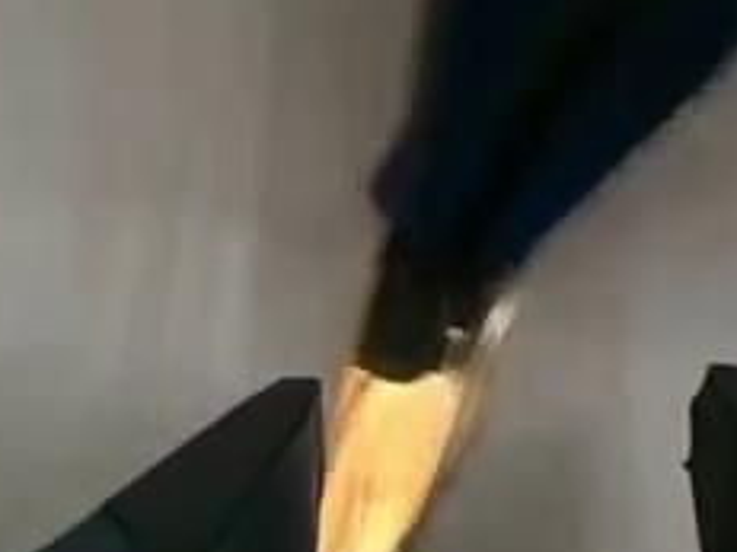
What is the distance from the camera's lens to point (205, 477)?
0.079 meters

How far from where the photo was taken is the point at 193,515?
0.073m

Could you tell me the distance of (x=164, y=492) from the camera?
76 millimetres

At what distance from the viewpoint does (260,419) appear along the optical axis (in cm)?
9.2
